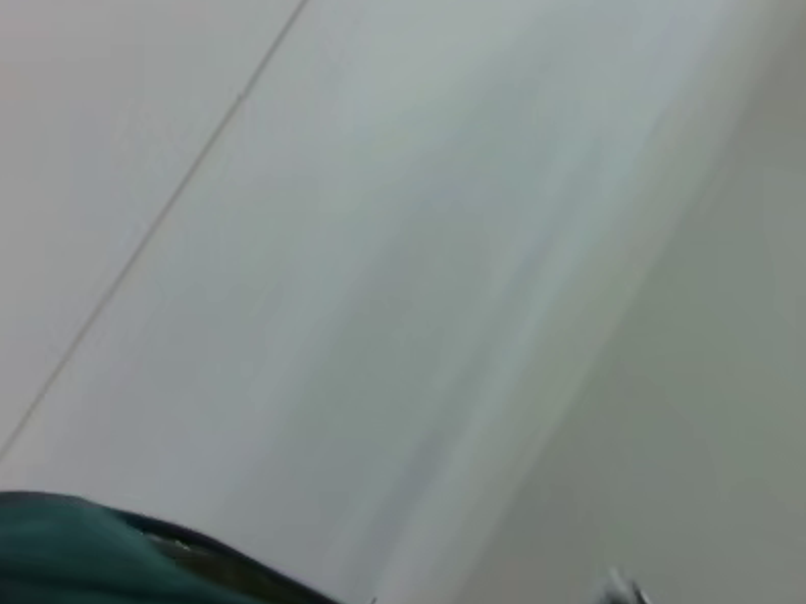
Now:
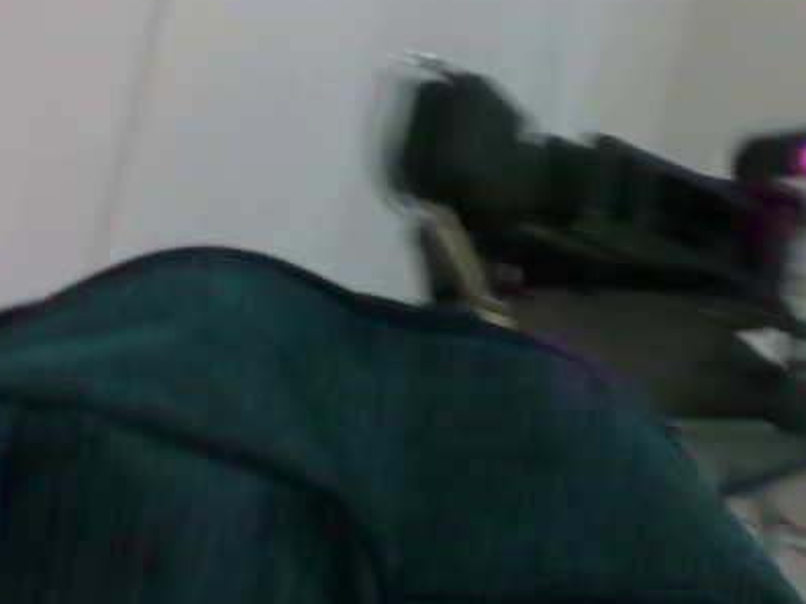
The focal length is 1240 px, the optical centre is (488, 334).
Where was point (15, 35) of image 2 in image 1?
[75, 175]
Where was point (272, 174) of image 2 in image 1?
[251, 338]
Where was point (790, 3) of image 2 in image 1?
[755, 300]
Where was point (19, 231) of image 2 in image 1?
[9, 343]
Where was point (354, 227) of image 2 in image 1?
[305, 401]
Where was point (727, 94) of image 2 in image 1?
[675, 362]
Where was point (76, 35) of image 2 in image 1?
[128, 185]
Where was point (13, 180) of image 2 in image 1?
[22, 297]
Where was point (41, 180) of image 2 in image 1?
[47, 302]
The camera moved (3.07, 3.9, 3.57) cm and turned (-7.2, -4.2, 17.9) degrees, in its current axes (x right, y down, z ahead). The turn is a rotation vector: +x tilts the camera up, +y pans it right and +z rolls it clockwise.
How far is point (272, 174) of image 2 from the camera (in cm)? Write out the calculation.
Same point in image 1: (251, 338)
Lens distortion: small
Corrected for the turn = (251, 338) rotated by (7.2, 4.2, -17.9) degrees = (330, 243)
Shift in y = 243 − 174 = 69 px
Pixels from centre = 243 − 334 = -91 px
Depth = (focal length × move down − pixels from centre × move ahead) / shift = (1240 × 3.9 − (-91) × 3.57) / 69 = (4836 − (-324.87)) / 69 = 5160.87 / 69 = 74.8 cm
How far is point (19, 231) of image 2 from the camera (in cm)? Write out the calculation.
Same point in image 1: (9, 343)
Lens distortion: small
Corrected for the turn = (9, 343) rotated by (7.2, 4.2, -17.9) degrees = (111, 321)
Shift in x = 111 − 19 = 92 px
Pixels from centre = 111 − 488 = -377 px
Depth = (focal length × move right − pixels from centre × move ahead) / shift = (1240 × 3.07 − (-377) × 3.57) / 92 = (3806.8 − (-1345.89)) / 92 = 5152.69 / 92 = 56.0 cm
